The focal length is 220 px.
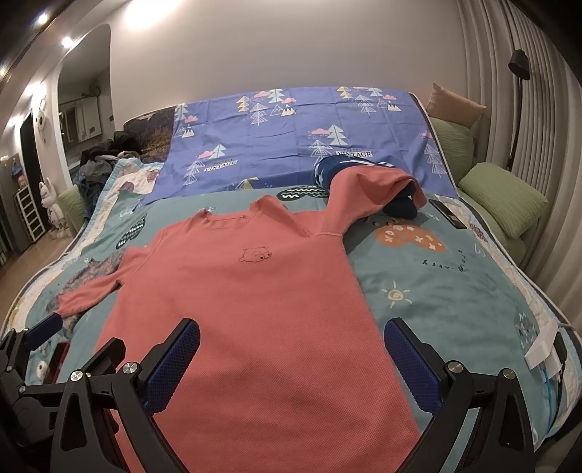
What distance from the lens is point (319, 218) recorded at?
0.412 meters

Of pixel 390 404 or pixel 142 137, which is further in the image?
pixel 142 137

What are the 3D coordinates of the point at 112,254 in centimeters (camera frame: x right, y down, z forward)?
(-52.8, -0.3, 50.7)

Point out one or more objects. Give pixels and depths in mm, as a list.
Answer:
- teal quilt [418,277]: 288 mm
- pink shirt [255,309]: 249 mm

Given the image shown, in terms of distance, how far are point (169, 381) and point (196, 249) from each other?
30.9 cm

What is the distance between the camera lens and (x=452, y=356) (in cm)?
18.4

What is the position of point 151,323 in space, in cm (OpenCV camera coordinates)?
(-17.3, 8.5, 22.9)

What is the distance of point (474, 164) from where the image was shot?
0.962 metres

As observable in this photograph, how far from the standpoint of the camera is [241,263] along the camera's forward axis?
0.315 m

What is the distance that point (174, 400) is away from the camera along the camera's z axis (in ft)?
0.515

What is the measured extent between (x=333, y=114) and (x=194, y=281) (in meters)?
1.078

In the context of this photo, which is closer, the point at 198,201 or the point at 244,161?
the point at 198,201

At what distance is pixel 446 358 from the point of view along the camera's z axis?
7.22 inches

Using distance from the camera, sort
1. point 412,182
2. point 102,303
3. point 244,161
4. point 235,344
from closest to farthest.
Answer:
1. point 235,344
2. point 102,303
3. point 412,182
4. point 244,161

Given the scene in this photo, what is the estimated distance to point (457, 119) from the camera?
892 millimetres

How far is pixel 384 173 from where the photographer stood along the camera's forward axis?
0.423 metres

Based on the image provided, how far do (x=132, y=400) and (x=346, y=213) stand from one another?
0.361 m

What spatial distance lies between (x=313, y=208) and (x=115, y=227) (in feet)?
2.665
